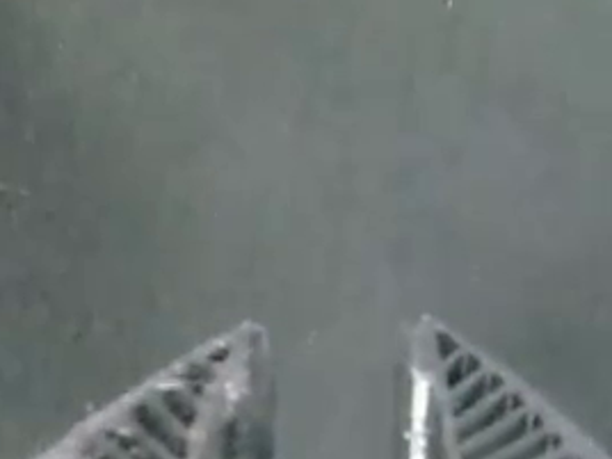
In camera coordinates, the surface at (551, 67) has a depth of thirty centimetres.
The surface at (332, 122) lies at a distance from the surface at (300, 336) of about six centimetres.
Measured from the camera, the surface at (279, 236) is twenty-seven centimetres away.
In the real scene, the surface at (42, 199) and the surface at (551, 67) are separated by fifteen centimetres, point to point.
The surface at (279, 236) and the surface at (323, 190) are two centimetres apart.
The distance from the camera to the surface at (323, 190) is twenty-eight centimetres.
